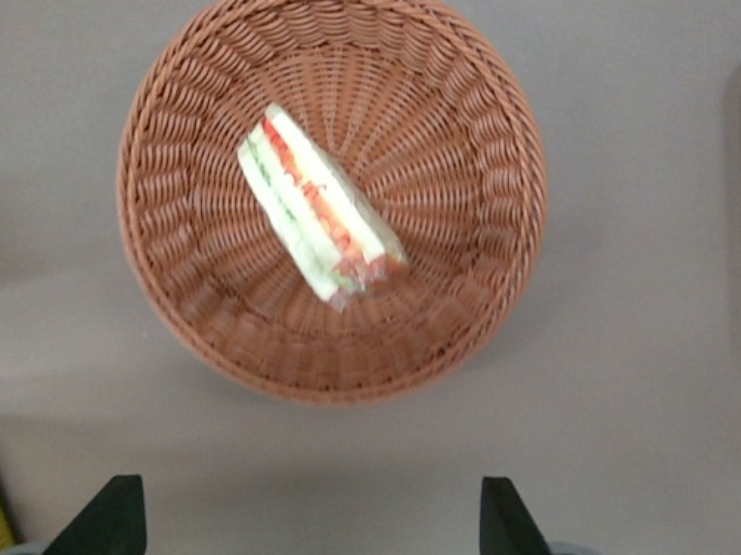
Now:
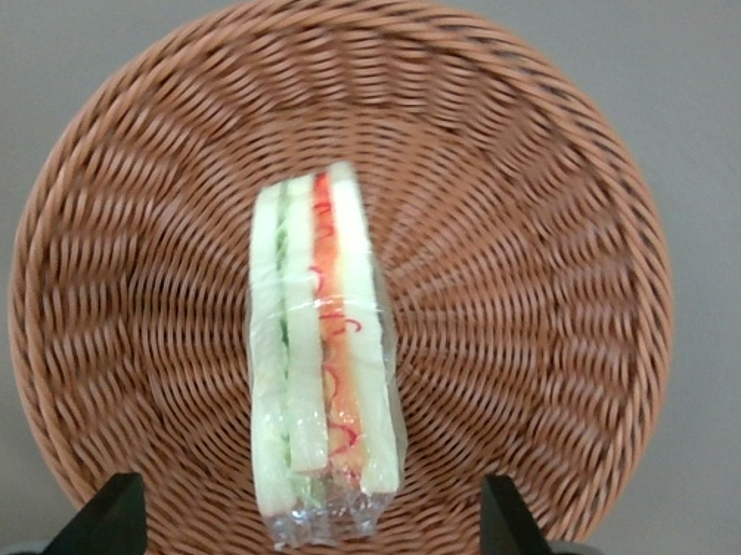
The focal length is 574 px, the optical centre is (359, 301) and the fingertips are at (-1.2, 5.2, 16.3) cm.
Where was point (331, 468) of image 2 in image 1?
[345, 259]
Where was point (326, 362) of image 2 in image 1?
[317, 212]
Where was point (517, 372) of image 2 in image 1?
[459, 207]
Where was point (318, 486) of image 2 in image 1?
[343, 271]
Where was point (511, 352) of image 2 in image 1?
[452, 193]
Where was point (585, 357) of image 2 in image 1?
[498, 182]
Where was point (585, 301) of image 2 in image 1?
[489, 141]
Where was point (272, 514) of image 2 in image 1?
[328, 297]
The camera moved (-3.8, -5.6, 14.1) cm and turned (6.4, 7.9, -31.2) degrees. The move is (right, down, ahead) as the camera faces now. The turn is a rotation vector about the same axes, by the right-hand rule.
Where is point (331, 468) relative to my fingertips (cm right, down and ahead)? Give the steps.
In image 1: (345, 259)
Lens distortion: small
Without the rotation = (345, 259) rotated by (-6.4, -7.9, 31.2) degrees = (276, 298)
Parallax in y = 298 - 468 = -170 px
Pixels from centre = 298 - 301 = -3 px
Depth = (focal length · move down - pixels from centre · move ahead) / parallax = (574 · (-5.6) - (-3) · 14.1) / (-170) = (-3214.4 - (-42.3)) / (-170) = -3172.1 / (-170) = 18.7 cm
Right of the camera = (x - centre x) · depth / focal length = (331 - 359) · 18.7 / 574 = -0.9 cm
Down from the camera = (y - centre y) · depth / focal length = (468 - 301) · 18.7 / 574 = 5.4 cm
Offset = (right, down, depth) - fingertips = (-0.9, 5.4, 18.7) - (-1.2, 5.2, 16.3) = (0.3, 0.2, 2.4) cm
Between the fingers? no
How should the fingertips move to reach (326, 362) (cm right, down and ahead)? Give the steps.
In image 1: (317, 212)
Lens distortion: small
Without the rotation = (317, 212) rotated by (-6.4, -7.9, 31.2) degrees = (277, 243)
Parallax in y = 243 - 362 = -119 px
Pixels from centre = 243 - 301 = -58 px
Depth = (focal length · move down - pixels from centre · move ahead) / parallax = (574 · (-5.6) - (-58) · 14.1) / (-119) = (-3214.4 - (-817.8)) / (-119) = -2396.6 / (-119) = 20.1 cm
Right of the camera = (x - centre x) · depth / focal length = (326 - 359) · 20.1 / 574 = -1.2 cm
Down from the camera = (y - centre y) · depth / focal length = (362 - 301) · 20.1 / 574 = 2.1 cm
Offset = (right, down, depth) - fingertips = (-1.2, 2.1, 20.1) - (-1.2, 5.2, 16.3) = (0.0, -3.1, 3.8) cm
Between the fingers? no
